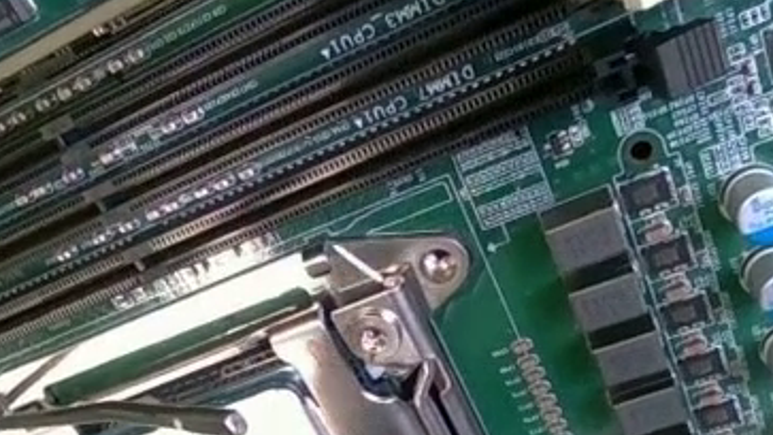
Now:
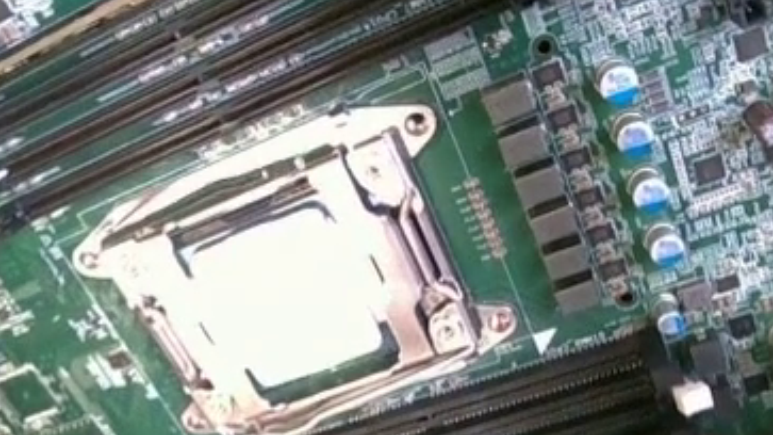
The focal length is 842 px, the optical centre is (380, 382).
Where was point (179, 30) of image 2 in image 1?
[67, 133]
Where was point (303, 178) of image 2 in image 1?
[267, 342]
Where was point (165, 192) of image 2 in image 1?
[69, 357]
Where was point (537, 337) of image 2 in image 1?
out of view
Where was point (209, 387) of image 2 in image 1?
out of view
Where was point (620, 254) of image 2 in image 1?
out of view
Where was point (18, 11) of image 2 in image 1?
out of view
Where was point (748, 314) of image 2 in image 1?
out of view
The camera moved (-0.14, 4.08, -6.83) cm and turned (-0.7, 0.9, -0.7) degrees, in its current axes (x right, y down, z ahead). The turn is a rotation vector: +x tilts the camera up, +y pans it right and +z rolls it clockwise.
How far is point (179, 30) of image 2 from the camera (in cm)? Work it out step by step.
In image 1: (67, 133)
Lens distortion: small
Without the rotation = (67, 133) rotated by (0.7, -0.9, 0.7) degrees = (54, 116)
Disparity in x = 54 - 179 = -125 px
Pixels from centre = 54 - 380 = -326 px
Depth = (focal length × move right - pixels from centre × move ahead) / disparity = (842 × (-0.14) - (-326) × (-6.83)) / (-125) = (-117.88 - 2226.58) / (-125) = -2344.46 / (-125) = 18.8 cm
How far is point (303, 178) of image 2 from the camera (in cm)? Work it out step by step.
In image 1: (267, 342)
Lens distortion: small
Without the rotation = (267, 342) rotated by (0.7, -0.9, 0.7) degrees = (254, 330)
Disparity in y = 330 - 178 = 152 px
Pixels from centre = 330 - 382 = -52 px
Depth = (focal length × move down - pixels from centre × move ahead) / disparity = (842 × 4.08 - (-52) × (-6.83)) / 152 = (3435.36 - 355.16) / 152 = 3080.2 / 152 = 20.3 cm
